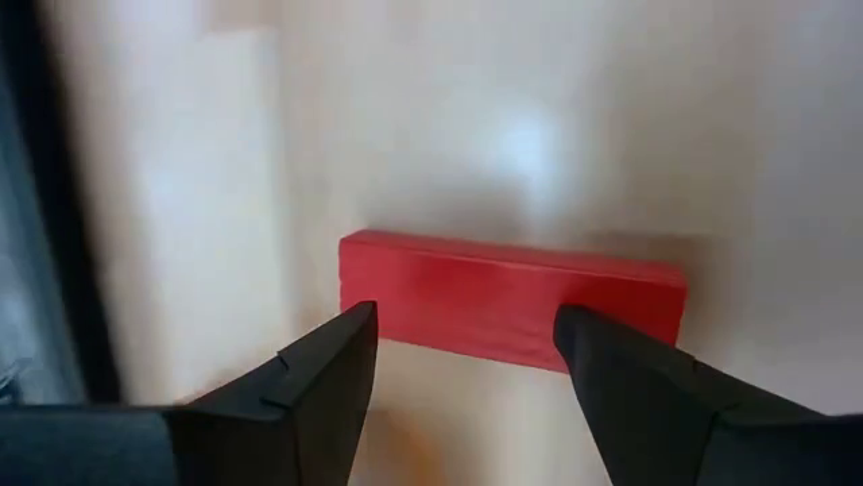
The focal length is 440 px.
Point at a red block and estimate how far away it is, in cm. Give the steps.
Position in the image: (468, 296)
Endpoints: (341, 287), (679, 323)
Span in the image = √((679 - 341)² + (323 - 287)²) = 340 px
Physical span ≈ 7.7 cm
Depth = focal length · physical span / span in the image = 440 · 7.7 / 340 = 10.0 cm
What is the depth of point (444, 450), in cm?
12.3
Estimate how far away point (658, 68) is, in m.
0.081
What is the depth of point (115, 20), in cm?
10.8
